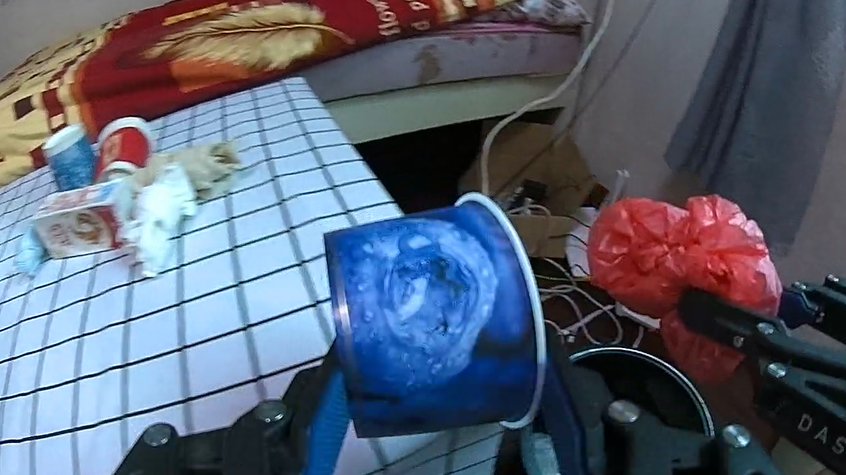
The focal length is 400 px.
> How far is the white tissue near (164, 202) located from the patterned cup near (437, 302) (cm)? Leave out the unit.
26.1
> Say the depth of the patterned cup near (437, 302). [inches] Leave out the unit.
3.9
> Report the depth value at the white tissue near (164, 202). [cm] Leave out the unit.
24.7
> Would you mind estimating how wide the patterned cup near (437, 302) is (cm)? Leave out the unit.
5.1
